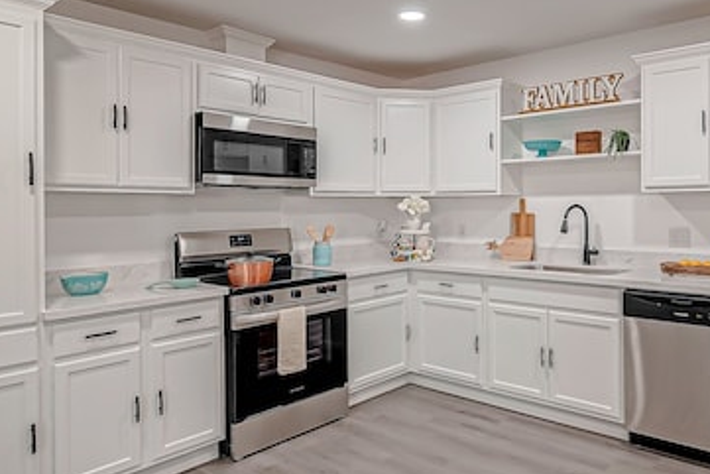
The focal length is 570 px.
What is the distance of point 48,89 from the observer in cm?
309

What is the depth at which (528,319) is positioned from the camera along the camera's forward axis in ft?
12.0

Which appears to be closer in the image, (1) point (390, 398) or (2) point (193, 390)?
(2) point (193, 390)

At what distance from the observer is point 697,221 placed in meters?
3.39

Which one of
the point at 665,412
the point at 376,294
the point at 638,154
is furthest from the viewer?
the point at 376,294

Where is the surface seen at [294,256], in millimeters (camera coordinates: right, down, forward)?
(-429, 142, 4470)

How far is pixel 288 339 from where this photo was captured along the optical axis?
3.50 meters

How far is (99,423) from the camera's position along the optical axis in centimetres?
298

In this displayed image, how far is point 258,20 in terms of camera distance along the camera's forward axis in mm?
3744

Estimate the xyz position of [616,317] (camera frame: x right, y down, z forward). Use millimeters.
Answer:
(1570, 484, 3204)

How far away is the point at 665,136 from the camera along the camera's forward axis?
321cm

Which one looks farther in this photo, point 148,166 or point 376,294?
point 376,294

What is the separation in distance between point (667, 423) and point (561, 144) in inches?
81.0

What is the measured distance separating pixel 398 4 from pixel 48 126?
1969 mm

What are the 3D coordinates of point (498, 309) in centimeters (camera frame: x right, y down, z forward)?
(101, 50, 384)

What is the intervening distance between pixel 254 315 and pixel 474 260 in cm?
199

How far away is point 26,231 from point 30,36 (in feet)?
2.79

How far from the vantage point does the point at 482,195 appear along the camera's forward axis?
14.9ft

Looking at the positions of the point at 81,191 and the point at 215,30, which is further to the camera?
the point at 215,30

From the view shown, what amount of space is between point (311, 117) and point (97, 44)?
143cm

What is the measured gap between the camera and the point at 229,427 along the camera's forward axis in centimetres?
341

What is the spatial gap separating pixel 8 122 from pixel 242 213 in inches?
66.1

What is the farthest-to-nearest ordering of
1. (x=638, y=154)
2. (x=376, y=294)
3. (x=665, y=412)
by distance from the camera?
(x=376, y=294) → (x=638, y=154) → (x=665, y=412)
